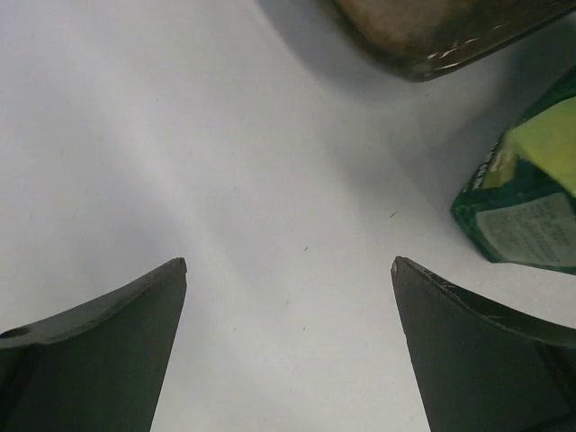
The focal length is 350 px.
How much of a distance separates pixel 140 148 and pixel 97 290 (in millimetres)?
139

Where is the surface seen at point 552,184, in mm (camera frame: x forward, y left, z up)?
(187, -141, 18)

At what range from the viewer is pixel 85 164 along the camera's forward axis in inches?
12.52

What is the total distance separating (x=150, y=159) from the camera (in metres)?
0.313

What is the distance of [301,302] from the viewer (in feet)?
1.018

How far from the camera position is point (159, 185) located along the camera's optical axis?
12.34 inches

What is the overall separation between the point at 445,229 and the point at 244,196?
6.86 inches

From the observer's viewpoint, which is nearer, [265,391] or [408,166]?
[408,166]

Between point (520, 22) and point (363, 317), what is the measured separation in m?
0.242

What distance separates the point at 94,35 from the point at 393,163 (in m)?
0.286

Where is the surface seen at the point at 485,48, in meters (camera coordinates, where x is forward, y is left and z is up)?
(0.228, -0.127, 0.112)

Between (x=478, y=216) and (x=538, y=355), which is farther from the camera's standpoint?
(x=478, y=216)

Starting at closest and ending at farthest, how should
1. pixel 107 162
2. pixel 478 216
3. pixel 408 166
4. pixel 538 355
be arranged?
1. pixel 538 355
2. pixel 478 216
3. pixel 408 166
4. pixel 107 162

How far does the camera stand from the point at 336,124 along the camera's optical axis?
0.974ft

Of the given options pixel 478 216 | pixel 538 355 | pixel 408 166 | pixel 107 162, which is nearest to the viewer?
pixel 538 355

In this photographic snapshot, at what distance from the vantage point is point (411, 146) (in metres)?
0.293

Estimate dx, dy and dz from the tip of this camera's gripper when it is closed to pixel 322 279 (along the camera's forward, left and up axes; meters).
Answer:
(0.158, -0.029, -0.035)

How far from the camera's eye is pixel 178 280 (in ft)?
0.467

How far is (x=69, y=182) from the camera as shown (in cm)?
32.1

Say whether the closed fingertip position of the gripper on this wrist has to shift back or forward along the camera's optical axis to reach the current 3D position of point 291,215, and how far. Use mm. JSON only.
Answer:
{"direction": "forward", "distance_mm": 156}

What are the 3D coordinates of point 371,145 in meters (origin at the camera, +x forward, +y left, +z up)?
(0.296, -0.067, 0.062)

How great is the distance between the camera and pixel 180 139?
0.309 meters

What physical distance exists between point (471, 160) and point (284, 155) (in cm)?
15.5

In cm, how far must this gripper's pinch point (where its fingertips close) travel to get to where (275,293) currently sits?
17.0

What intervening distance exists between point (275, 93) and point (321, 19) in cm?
7.1

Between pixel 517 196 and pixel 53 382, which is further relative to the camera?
pixel 517 196

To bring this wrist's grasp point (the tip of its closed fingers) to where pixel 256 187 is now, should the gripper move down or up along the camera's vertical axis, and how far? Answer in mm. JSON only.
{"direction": "up", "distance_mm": 45}
